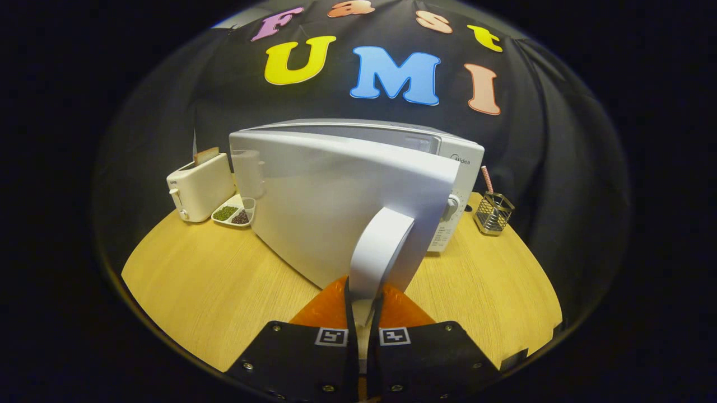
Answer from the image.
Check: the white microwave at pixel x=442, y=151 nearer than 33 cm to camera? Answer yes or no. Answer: Yes.
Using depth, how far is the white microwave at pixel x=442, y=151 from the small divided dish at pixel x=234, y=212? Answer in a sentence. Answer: A straight line from the white microwave at pixel x=442, y=151 to the small divided dish at pixel x=234, y=212 would be 50.3 cm long.
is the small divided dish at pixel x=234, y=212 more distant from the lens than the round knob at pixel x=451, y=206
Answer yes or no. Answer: Yes.
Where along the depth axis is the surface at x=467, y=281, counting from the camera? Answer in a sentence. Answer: The surface at x=467, y=281 is at a depth of 28.3 cm.
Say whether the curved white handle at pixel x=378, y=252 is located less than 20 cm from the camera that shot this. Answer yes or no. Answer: Yes.
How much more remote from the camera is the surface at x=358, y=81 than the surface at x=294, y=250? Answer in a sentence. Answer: The offset in depth of the surface at x=358, y=81 relative to the surface at x=294, y=250 is 30.3 cm.
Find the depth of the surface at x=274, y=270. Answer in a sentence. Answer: The photo places the surface at x=274, y=270 at a depth of 28.2 cm.
